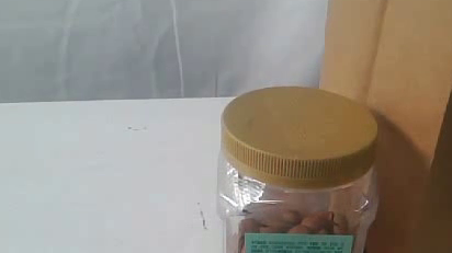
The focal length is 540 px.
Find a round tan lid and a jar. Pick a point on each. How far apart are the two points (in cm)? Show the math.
Round tan lid: pixel (289, 136), depth: about 27.7 cm
Jar: pixel (296, 187), depth: about 27.0 cm
Difference across the image: about 2.7 cm
Depth difference = 27.7 - 27.0 = 0.7 cm
Distance = sqrt(difference across the image^2 + depth difference^2) = sqrt(2.7^2 + 0.7^2) = 2.8 cm
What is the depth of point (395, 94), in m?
0.320
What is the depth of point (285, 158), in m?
0.260
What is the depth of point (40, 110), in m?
0.627
